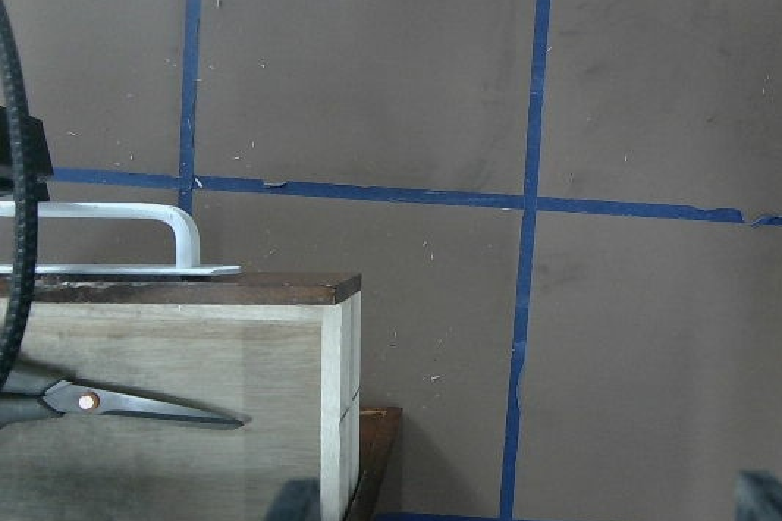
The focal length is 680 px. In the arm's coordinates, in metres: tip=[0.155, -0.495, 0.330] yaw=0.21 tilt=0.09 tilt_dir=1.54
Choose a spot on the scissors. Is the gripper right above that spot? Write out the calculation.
Scissors: at (37, 394)
Where the gripper would land: (483, 320)
Gap right in the image ≈ -0.208 m
Gap up in the image ≈ -0.006 m
Image right, in the arm's axes = (cos(yaw), sin(yaw)) = (cos(0.21), sin(0.21)) = (0.978, 0.208)
Image up, in the arm's axes = (-sin(yaw), cos(yaw)) = (-0.208, 0.978)
Move = gap right * image right + gap up * image up = -0.208 * (0.978, 0.208) + (-0.006) * (-0.208, 0.978) = (-0.202, -0.049) m
Target = tip + move = (0.155, -0.495) + (-0.202, -0.049) = (-0.047, -0.544) m
Distance to move = sqrt((-0.202)^2 + (-0.049)^2) = 0.208 m
Lined up (within 0.02 m)? 0.208 >= 0.02, so no
